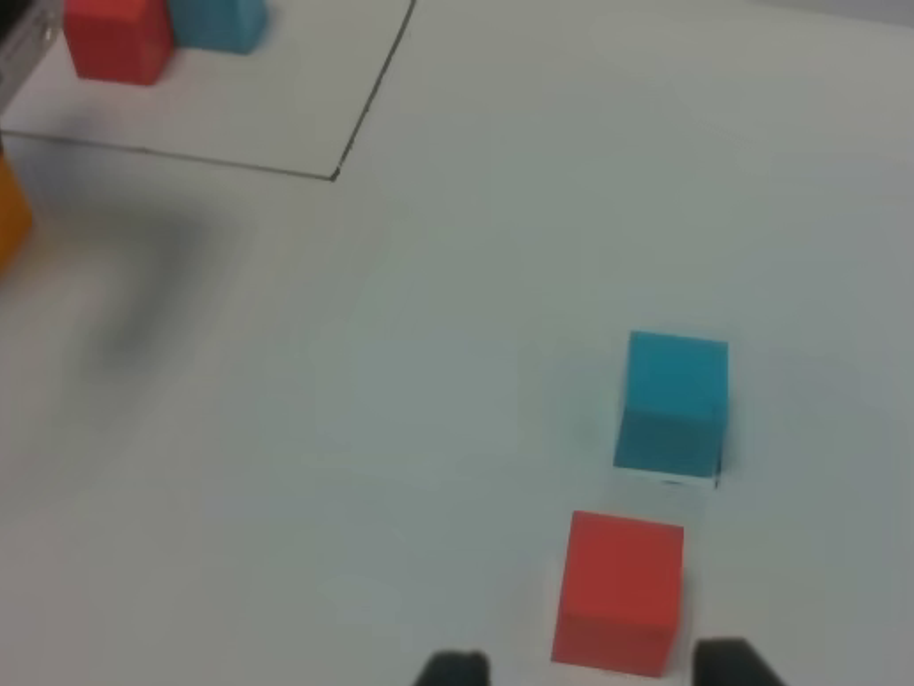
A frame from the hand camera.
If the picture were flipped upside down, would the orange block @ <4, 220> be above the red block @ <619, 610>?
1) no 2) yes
1
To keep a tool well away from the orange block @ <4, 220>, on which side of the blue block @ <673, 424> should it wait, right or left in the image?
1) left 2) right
2
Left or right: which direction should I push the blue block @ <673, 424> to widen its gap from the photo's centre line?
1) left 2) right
2
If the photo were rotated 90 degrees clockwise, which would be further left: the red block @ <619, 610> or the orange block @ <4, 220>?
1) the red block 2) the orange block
1
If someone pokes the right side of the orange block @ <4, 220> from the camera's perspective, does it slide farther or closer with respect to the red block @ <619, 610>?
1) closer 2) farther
2
